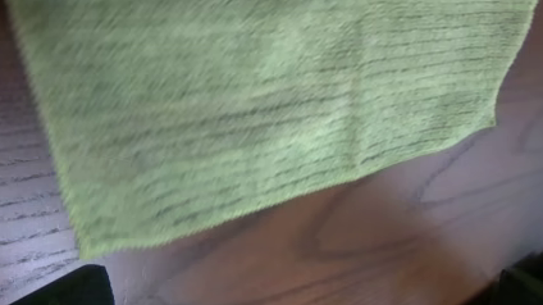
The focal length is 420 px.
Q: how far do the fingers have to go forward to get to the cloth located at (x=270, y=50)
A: About 12.7 centimeters.
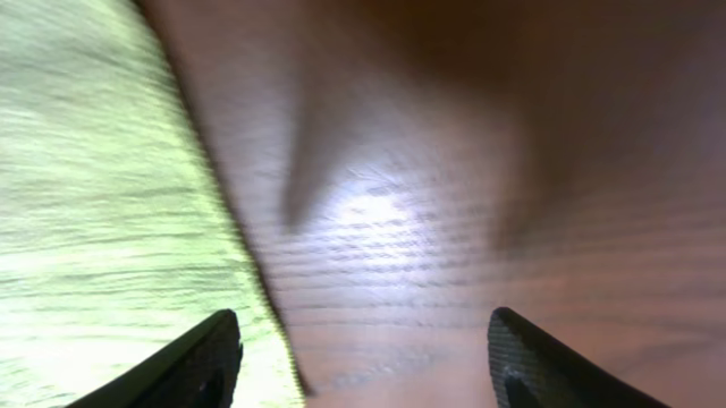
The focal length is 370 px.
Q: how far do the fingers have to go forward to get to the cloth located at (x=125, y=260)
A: About 3.5 centimeters.
